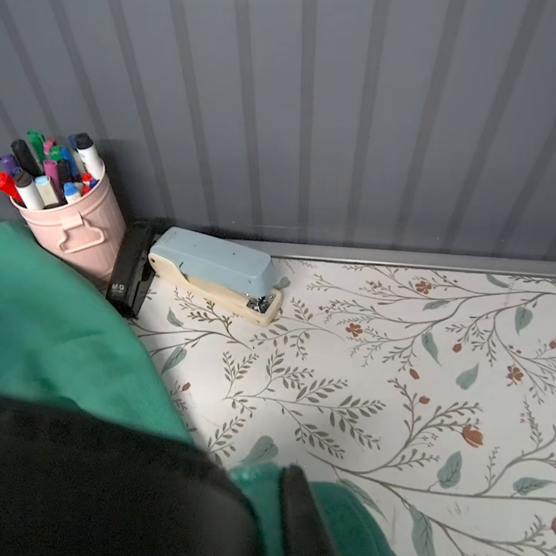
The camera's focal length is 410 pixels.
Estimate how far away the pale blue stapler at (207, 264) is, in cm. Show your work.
Actual size ~ 14.7 cm
Opposite edges: (156, 241), (283, 298)
Size in pixels = sqrt((283 - 156)**2 + (298 - 241)**2) = 139 px
Depth = focal length * actual size / size in pixels = 410 * 14.7 / 139 = 43.4 cm
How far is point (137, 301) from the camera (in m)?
0.433
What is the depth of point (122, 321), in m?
0.386
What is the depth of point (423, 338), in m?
0.395
